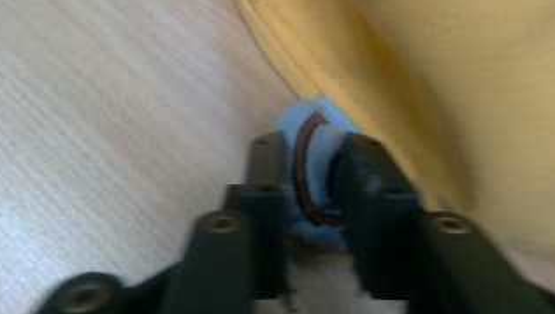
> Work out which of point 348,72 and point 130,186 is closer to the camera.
Point 130,186
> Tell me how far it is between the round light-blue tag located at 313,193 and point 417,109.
About 5.3 centimetres
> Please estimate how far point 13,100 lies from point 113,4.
About 4.7 centimetres
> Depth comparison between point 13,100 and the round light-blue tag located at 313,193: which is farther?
Point 13,100
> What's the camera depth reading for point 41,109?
About 11.6 centimetres
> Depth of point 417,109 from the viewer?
About 12.4 centimetres
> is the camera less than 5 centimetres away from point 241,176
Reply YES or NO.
NO
